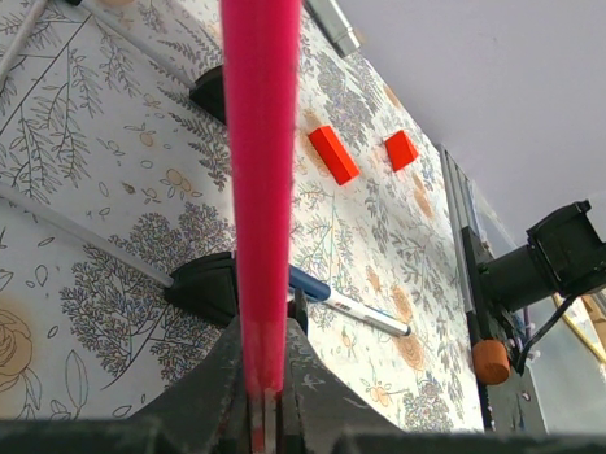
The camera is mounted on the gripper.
What is the Euclidean distance between the surface at column 449, row 406 and the surface at column 562, row 344?
~52.1 centimetres

how far between the surface at column 60, row 286 and the surface at column 24, row 11
~14.6 centimetres

Could you estimate how far the surface at column 562, row 344 is from the camera?
~85.4 centimetres

At what distance from the camera does the surface at column 60, row 286 appear?
~19.9 centimetres

Looking at this photo, what's the depth of the surface at column 20, row 7?
~26.1 centimetres

What distance separates the surface at column 24, row 11 from the camera?
~26.2 centimetres

How far is the surface at column 118, row 59 from where the picture was taken?
~30.6 centimetres

Camera-to-surface at column 219, row 188 range?
~32.0 centimetres

